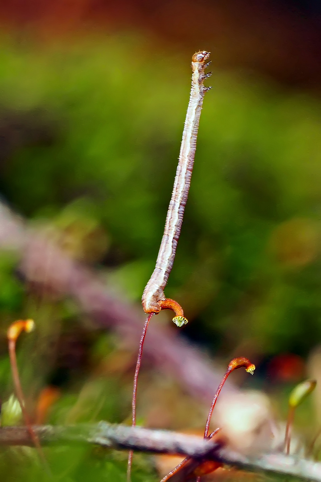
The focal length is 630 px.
Operator: Report the depth value at the orange moss capsule seen at [176, 310]. Give it in cm. Reply in plain English.
Robot: I'd say 4.5 cm.
Operator: Report the depth value at the looper caterpillar. Give it in cm. Reply in plain English.
Robot: I'd say 4.9 cm.
Operator: Report the depth value at the surface at [43, 390]. Give it in cm. Reply in plain English.
Robot: I'd say 6.5 cm.
Operator: how far apart the orange moss capsule seen at [176, 310] and the looper caterpillar seen at [178, 187]
Give it in cm. Reply in plain English.
Robot: ~1.0 cm
